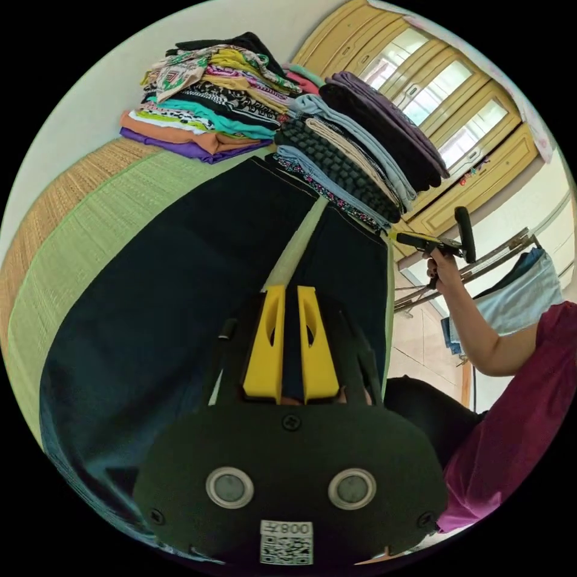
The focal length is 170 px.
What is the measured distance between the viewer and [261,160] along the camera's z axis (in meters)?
0.482

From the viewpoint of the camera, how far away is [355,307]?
1.188ft

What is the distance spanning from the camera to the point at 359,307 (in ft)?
1.209

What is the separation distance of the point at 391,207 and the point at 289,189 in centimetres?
34.9

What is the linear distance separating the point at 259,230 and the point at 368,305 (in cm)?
30.4

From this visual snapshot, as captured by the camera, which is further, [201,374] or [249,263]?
[249,263]

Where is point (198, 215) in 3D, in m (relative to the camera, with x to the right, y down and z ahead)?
(-0.189, -0.155, 0.314)

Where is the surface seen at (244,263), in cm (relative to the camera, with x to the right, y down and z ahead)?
(-8.1, -4.6, 30.7)

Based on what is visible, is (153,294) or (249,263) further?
(249,263)

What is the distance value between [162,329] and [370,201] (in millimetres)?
645

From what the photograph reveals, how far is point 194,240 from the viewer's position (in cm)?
28.7

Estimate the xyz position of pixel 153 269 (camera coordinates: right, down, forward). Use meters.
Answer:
(-0.230, -0.034, 0.237)

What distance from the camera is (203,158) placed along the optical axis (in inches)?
14.78

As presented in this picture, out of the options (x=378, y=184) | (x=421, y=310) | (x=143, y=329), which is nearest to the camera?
(x=143, y=329)

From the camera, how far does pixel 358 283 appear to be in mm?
401

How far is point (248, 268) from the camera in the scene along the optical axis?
0.306m

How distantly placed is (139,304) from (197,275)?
0.109 m

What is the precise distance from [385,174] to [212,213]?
0.535m

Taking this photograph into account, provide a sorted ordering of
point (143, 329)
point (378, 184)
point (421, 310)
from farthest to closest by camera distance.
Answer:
point (421, 310) → point (378, 184) → point (143, 329)

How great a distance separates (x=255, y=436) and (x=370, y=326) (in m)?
0.373

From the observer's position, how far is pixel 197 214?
1.028ft

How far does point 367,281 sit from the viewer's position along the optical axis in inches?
16.46

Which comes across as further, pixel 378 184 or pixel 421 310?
pixel 421 310
